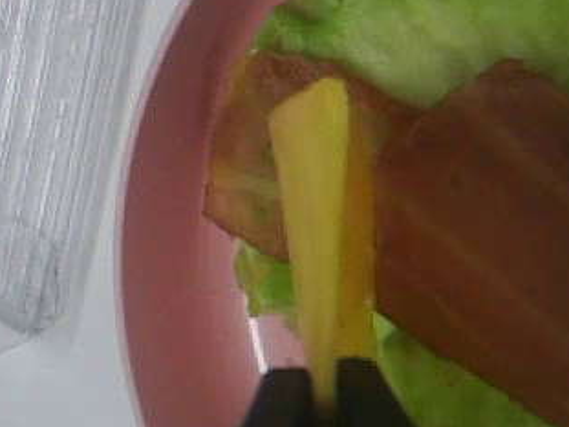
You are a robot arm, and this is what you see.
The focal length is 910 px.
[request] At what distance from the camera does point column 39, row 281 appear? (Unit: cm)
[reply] 29.3 cm
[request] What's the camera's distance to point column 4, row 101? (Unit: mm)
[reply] 295 mm
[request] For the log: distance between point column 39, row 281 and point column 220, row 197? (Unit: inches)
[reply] 4.3 in
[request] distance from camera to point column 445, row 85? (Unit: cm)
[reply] 18.0 cm
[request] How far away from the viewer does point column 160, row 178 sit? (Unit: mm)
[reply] 227 mm
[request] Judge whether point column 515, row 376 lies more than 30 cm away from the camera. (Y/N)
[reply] N
